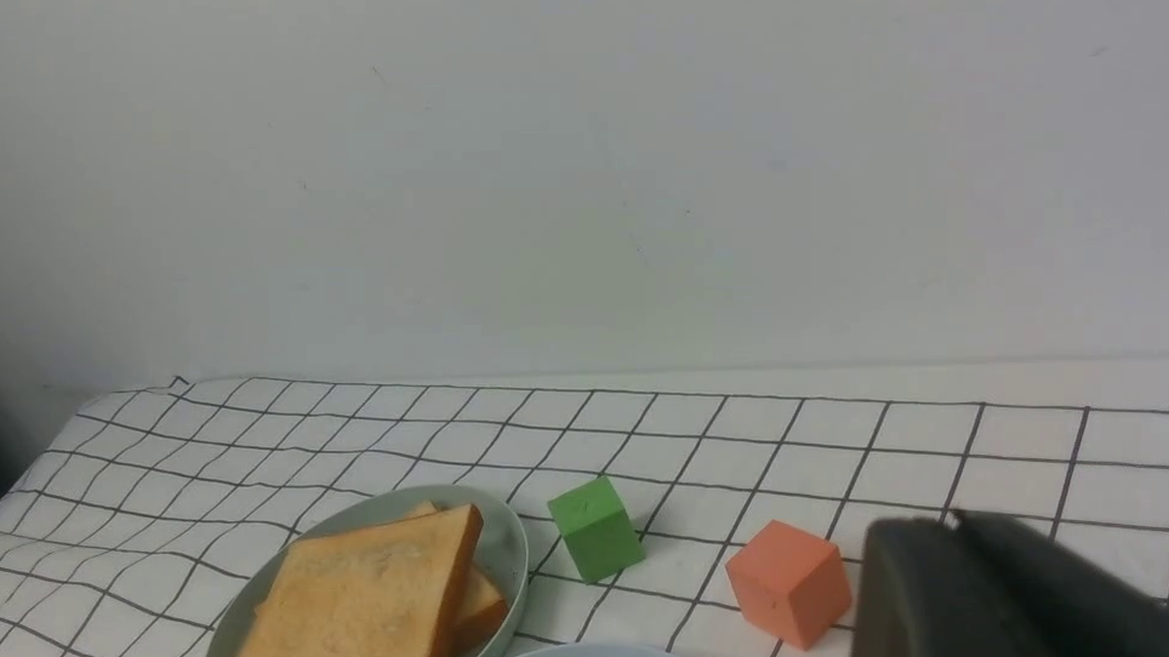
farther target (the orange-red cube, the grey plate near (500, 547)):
The grey plate.
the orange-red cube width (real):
49 millimeters.
